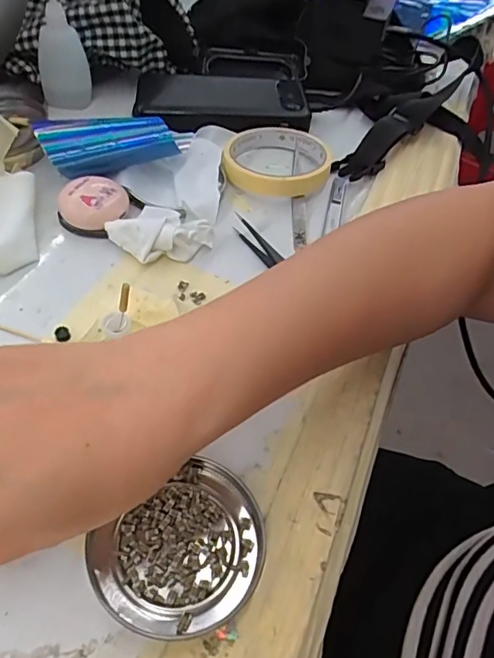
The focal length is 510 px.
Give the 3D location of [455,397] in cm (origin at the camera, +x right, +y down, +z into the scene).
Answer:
(47.7, 15.8, 120.6)

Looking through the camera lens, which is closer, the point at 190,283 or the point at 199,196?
the point at 190,283

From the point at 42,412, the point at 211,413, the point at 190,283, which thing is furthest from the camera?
the point at 190,283

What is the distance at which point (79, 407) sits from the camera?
169 mm

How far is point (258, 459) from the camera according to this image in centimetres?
27.1

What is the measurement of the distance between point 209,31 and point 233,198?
1.242 feet

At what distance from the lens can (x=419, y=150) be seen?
470 mm

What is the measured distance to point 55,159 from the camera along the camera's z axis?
380mm

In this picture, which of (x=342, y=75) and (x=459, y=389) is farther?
(x=459, y=389)

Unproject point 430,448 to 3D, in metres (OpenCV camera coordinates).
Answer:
(0.421, 0.275, 1.204)

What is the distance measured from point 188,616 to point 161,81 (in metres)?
0.443

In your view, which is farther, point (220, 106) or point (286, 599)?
point (220, 106)

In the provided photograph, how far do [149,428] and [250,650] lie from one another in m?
0.114

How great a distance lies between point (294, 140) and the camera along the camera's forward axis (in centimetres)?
45.7

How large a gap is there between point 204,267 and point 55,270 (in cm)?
10.1

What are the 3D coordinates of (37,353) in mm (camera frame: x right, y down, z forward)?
(-77, 9, 183)

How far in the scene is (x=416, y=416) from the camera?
1.209 metres

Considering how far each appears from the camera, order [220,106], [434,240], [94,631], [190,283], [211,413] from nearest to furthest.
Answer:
1. [211,413]
2. [94,631]
3. [434,240]
4. [190,283]
5. [220,106]

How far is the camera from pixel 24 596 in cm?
21.6

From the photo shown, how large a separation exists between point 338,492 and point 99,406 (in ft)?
0.478

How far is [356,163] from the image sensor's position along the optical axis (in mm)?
450

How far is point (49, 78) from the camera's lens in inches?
18.05

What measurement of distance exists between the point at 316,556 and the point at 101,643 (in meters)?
0.101
